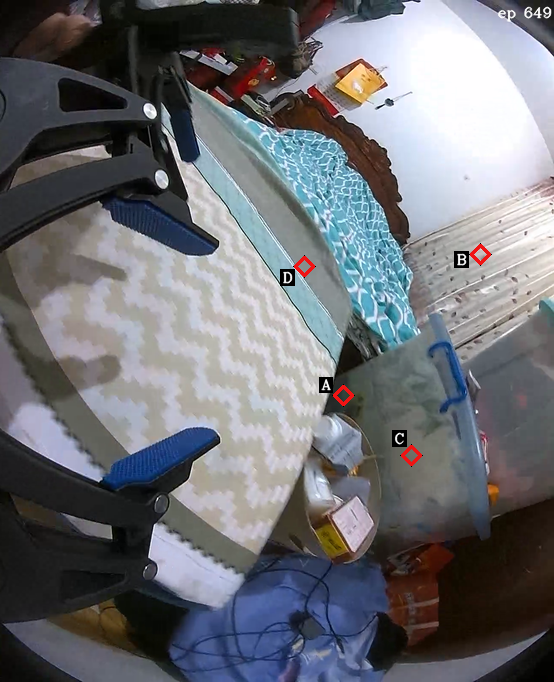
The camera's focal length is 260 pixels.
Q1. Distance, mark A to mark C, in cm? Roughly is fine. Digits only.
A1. 26

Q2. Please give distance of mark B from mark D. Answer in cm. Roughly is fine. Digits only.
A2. 180

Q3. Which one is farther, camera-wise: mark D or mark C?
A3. mark D

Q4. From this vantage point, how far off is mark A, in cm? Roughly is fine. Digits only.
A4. 61

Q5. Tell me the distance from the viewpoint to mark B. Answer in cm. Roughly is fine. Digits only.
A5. 143

